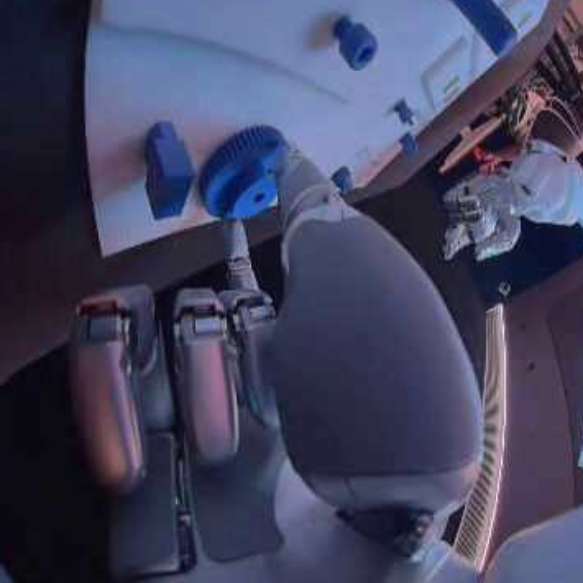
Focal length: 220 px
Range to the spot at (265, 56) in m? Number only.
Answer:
0.069
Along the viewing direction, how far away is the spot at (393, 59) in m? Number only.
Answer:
0.104
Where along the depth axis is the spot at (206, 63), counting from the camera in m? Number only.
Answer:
0.064
